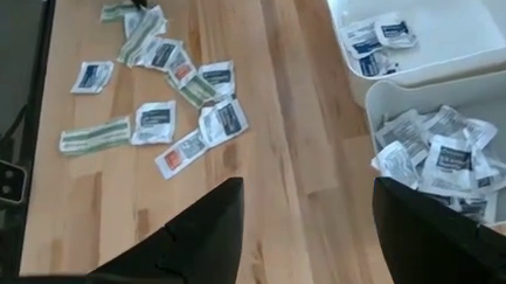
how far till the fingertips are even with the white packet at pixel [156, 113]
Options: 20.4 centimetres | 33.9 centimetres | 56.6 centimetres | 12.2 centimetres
33.9 centimetres
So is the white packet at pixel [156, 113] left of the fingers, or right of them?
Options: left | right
left
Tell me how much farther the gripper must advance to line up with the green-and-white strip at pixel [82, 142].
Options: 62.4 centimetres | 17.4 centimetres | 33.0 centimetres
33.0 centimetres
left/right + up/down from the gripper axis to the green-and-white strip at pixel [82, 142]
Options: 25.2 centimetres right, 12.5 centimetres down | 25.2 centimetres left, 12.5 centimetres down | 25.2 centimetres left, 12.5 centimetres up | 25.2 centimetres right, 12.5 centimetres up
25.2 centimetres left, 12.5 centimetres down
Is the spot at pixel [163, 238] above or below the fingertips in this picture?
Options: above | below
below
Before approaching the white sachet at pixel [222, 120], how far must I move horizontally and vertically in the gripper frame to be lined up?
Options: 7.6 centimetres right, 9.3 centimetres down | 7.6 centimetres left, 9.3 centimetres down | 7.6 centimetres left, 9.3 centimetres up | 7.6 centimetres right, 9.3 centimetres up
7.6 centimetres left, 9.3 centimetres down
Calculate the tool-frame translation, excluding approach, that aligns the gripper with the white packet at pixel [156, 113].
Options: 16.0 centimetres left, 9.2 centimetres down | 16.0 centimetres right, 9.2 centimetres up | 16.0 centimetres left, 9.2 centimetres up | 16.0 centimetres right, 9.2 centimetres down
16.0 centimetres left, 9.2 centimetres down
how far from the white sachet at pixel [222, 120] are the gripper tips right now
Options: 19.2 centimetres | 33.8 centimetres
33.8 centimetres
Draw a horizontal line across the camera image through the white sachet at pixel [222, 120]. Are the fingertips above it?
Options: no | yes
no
